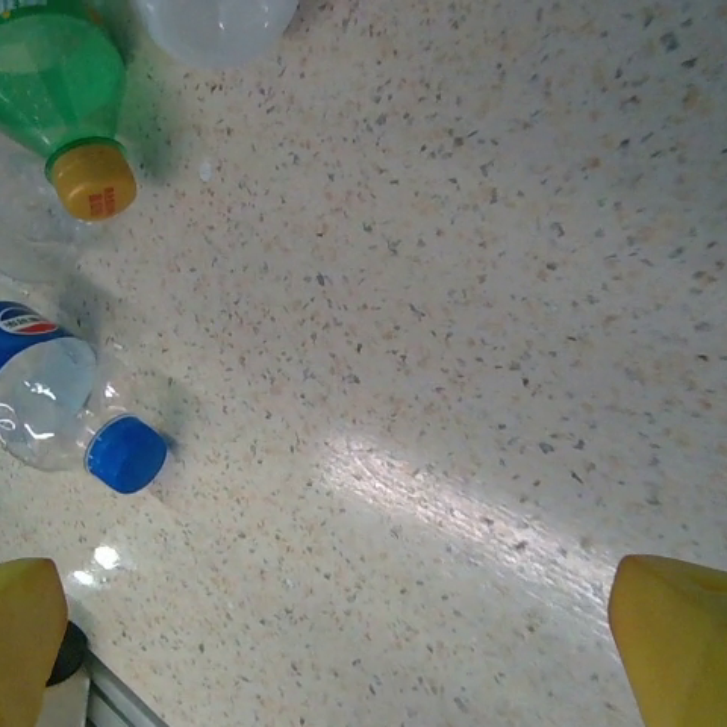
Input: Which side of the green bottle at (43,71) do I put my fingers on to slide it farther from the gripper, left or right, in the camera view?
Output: right
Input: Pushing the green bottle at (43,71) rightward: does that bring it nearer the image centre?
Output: yes
